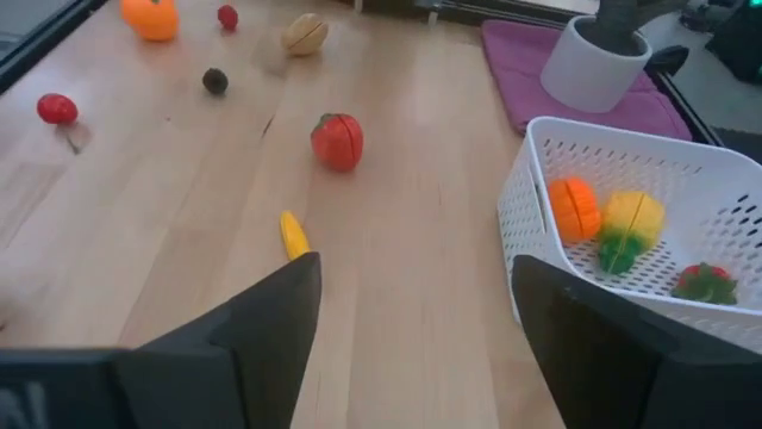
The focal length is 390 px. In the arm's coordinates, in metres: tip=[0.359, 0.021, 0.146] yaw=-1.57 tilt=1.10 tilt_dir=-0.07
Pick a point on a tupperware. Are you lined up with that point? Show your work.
Tupperware: pixel (551, 272)
Spot straight below the gripper: (356, 424)
Offset right in the picture ~ 0.028 m
Offset up in the picture ~ -0.008 m, after correcting for the viewing angle (in raw pixels, the point is above the landing spot)
Picture right, in the arm's axes = (cos(yaw), sin(yaw)) = (cos(-1.57), sin(-1.57)) = (0.001, -1.000)
Picture up, in the arm's axes = (-sin(yaw), cos(yaw)) = (1.000, 0.001)
Move = offset right * picture right + offset up * picture up = 0.028 * (0.001, -1.000) + (-0.008) * (1.000, 0.001) = (-0.008, -0.028) m
New position = tip + move = (0.359, 0.021) + (-0.008, -0.028) = (0.351, -0.007) m
Length of the move = sqrt((-0.008)**2 + (-0.028)**2) = 0.029 m
Lined up (within 0.02 m)? 0.029 >= 0.02, so no
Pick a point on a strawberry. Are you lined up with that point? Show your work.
Strawberry: pixel (705, 284)
Spot straight below the gripper: (356, 424)
Offset right in the picture ~ 0.266 m
Offset up in the picture ~ 0.102 m
Picture right, in the arm's axes = (cos(yaw), sin(yaw)) = (cos(-1.57), sin(-1.57)) = (0.001, -1.000)
Picture up, in the arm's axes = (-sin(yaw), cos(yaw)) = (1.000, 0.001)
Move = offset right * picture right + offset up * picture up = 0.266 * (0.001, -1.000) + 0.102 * (1.000, 0.001) = (0.102, -0.266) m
New position = tip + move = (0.359, 0.021) + (0.102, -0.266) = (0.461, -0.245) m
Length of the move = sqrt(0.102**2 + (-0.266)**2) = 0.285 m
Lined up (within 0.02 m)? 0.285 >= 0.02, so no
